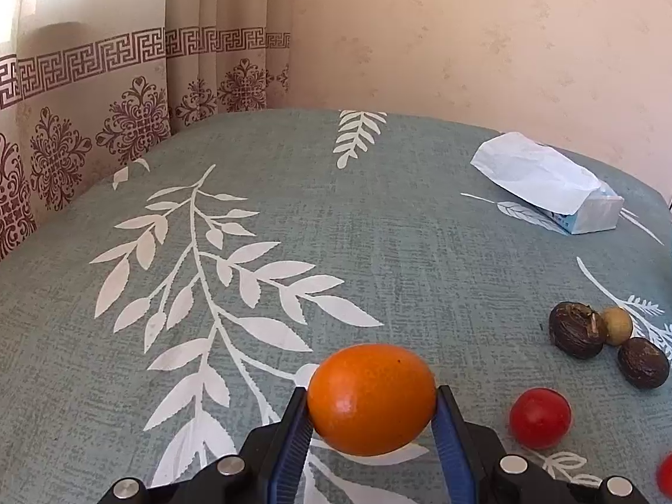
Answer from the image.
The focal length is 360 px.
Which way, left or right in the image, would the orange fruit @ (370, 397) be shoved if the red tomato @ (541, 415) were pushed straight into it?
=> left
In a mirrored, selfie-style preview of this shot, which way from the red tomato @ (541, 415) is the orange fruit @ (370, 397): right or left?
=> right
